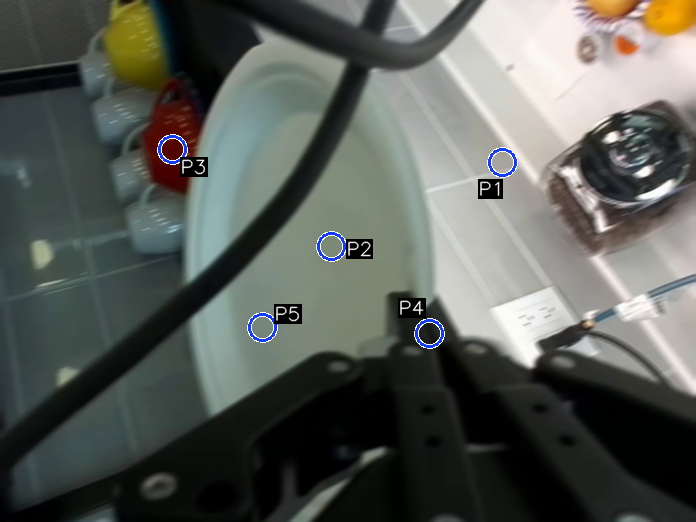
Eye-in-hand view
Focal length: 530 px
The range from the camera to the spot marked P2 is 216 mm.
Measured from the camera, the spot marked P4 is 141 mm away.
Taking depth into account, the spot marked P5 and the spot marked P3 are 294 mm apart.
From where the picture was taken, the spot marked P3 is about 487 mm away.
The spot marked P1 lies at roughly 953 mm from the camera.
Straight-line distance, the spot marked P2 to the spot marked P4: 83 mm.
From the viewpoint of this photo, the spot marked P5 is 257 mm away.
